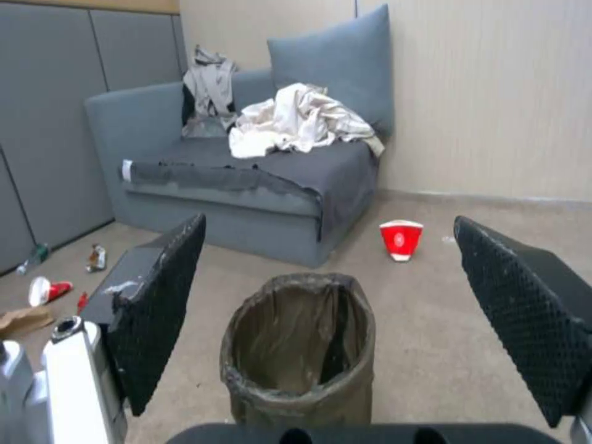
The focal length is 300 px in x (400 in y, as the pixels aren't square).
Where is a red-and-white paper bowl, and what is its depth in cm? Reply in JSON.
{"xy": [401, 239], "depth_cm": 111.9}
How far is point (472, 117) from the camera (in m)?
1.410
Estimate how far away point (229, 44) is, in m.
1.910
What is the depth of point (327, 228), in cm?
108.8
